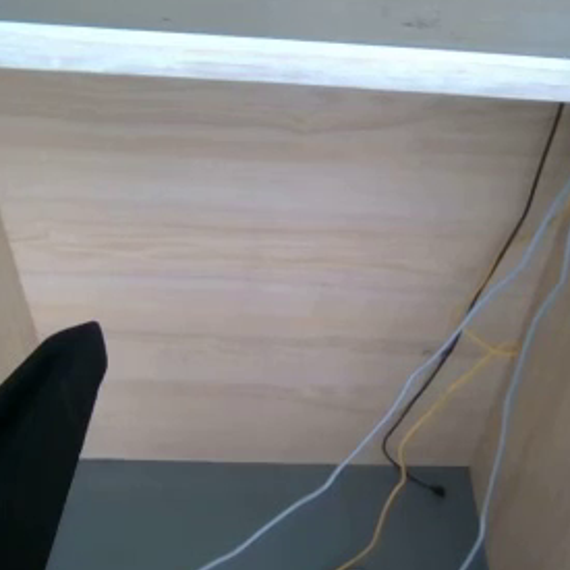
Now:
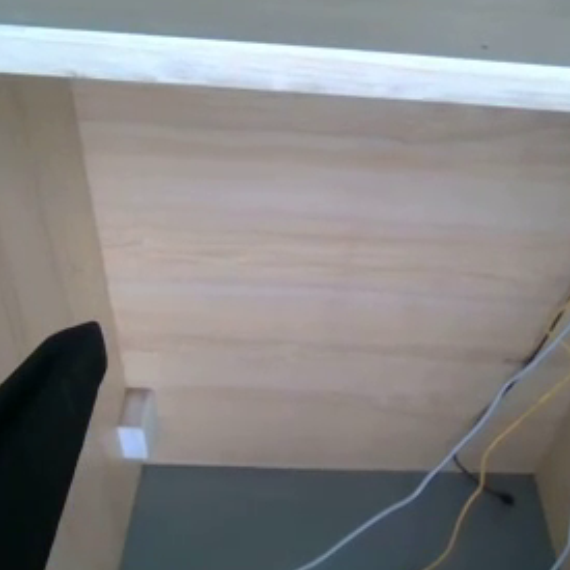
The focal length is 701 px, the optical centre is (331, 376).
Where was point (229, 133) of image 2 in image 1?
[121, 123]
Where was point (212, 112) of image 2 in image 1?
[102, 102]
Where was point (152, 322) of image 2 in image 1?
[67, 313]
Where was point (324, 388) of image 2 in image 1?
[246, 380]
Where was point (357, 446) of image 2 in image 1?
[287, 439]
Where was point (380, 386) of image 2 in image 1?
[302, 378]
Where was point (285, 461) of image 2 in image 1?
[216, 454]
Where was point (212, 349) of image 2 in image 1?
[130, 340]
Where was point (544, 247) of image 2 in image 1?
[448, 237]
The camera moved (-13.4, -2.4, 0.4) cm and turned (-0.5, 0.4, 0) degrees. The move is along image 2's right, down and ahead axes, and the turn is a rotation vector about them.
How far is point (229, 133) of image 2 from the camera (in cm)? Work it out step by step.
Same point in image 1: (121, 123)
Lens distortion: small
Corrected for the turn = (121, 123) rotated by (0.5, -0.4, 0) degrees = (115, 116)
Disparity in x = 115 - 229 = -114 px
Pixels from centre = 115 - 331 = -216 px
Depth = (focal length * move right - pixels from centre * move ahead) / disparity = (701 * (-13.4) - (-216) * 0.4) / (-114) = (-9393.4 - (-86.4)) / (-114) = -9307 / (-114) = 81.6 cm
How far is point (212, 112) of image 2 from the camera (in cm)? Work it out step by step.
Same point in image 1: (102, 102)
Lens distortion: small
Corrected for the turn = (102, 102) rotated by (0.5, -0.4, 0) degrees = (96, 94)
Disparity in x = 96 - 212 = -116 px
Pixels from centre = 96 - 331 = -235 px
Depth = (focal length * move right - pixels from centre * move ahead) / disparity = (701 * (-13.4) - (-235) * 0.4) / (-116) = (-9393.4 - (-94)) / (-116) = -9299.4 / (-116) = 80.2 cm
